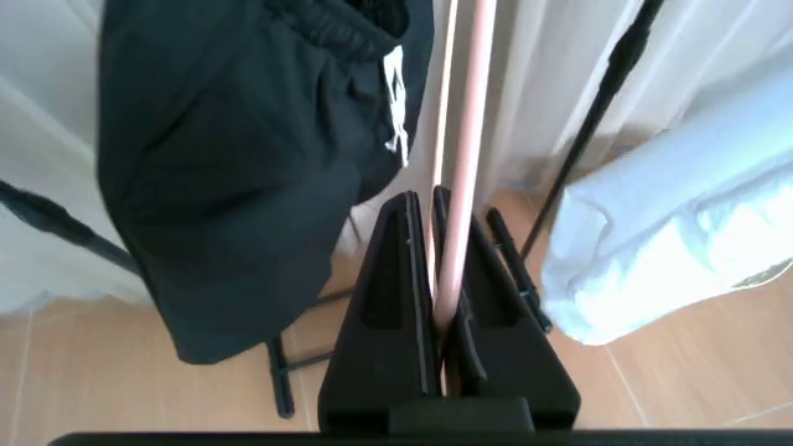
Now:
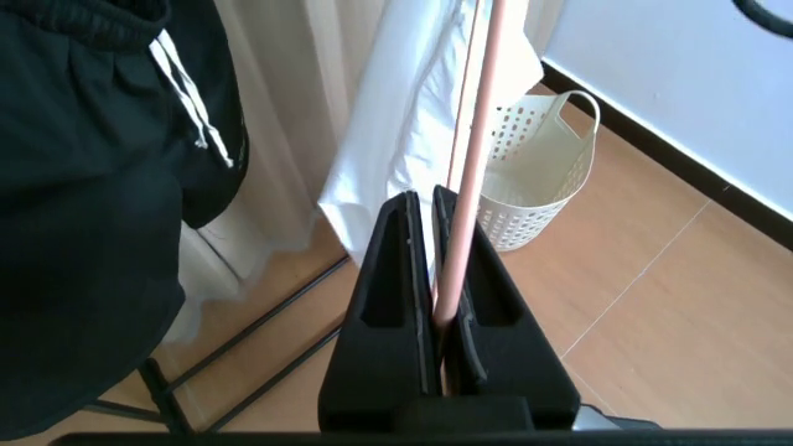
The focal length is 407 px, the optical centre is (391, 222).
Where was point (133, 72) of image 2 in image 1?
[363, 80]
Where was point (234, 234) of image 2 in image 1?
[374, 204]
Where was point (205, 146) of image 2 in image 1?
[393, 150]
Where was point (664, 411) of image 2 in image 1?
out of view
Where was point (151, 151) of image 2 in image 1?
[352, 151]
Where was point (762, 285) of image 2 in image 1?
out of view
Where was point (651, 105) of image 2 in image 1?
out of view
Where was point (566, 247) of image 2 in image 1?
[715, 326]
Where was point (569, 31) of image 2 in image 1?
out of view
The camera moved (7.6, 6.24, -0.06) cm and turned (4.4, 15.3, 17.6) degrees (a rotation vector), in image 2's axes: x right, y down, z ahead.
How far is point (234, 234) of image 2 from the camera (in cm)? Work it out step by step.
Match in image 1: (374, 204)
Lens distortion: small
With the camera's turn undone = (374, 204) rotated by (-4.4, -15.3, -17.6) degrees = (263, 258)
Parallax in x = 263 − 234 = 29 px
Pixels from centre = 263 − 391 = -128 px
Depth = (focal length × move right − pixels from centre × move ahead) / parallax = (407 × 7.6 − (-128) × (-0.06)) / 29 = (3093.2 − 7.68) / 29 = 3085.52 / 29 = 106.4 cm
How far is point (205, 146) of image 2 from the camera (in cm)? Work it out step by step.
Match in image 1: (393, 150)
Lens distortion: small
With the camera's turn undone = (393, 150) rotated by (-4.4, -15.3, -17.6) degrees = (266, 199)
Parallax in x = 266 − 205 = 61 px
Pixels from centre = 266 − 391 = -125 px
Depth = (focal length × move right − pixels from centre × move ahead) / parallax = (407 × 7.6 − (-125) × (-0.06)) / 61 = (3093.2 − 7.5) / 61 = 3085.7 / 61 = 50.6 cm
